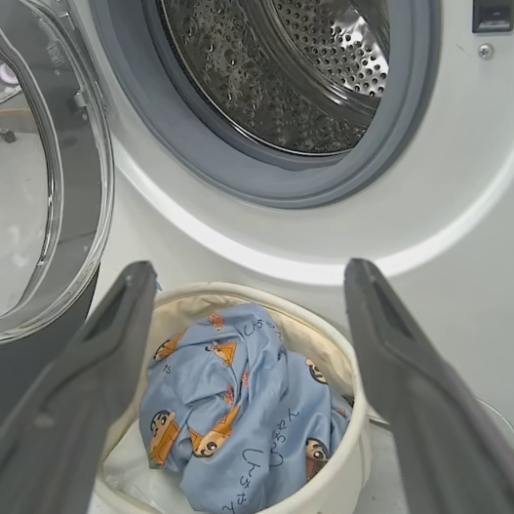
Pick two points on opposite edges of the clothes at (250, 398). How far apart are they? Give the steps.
Real size ≈ 14.4 cm
Endpoints: (168, 470), (301, 354)
Size in the image = √((301 − 168)² + (470 − 354)²) = 176 px
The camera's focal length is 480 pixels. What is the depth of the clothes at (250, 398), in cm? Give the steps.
Depth = focal length × real size ÷ size in the image = 480 × 14.4 ÷ 176 = 39.3 cm
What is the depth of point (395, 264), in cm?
38.0
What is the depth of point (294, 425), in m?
0.38
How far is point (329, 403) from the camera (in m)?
0.40
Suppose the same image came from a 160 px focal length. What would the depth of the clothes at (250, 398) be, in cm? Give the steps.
Depth = focal length × real size ÷ size in the image = 160 × 14.4 ÷ 176 = 13.1 cm
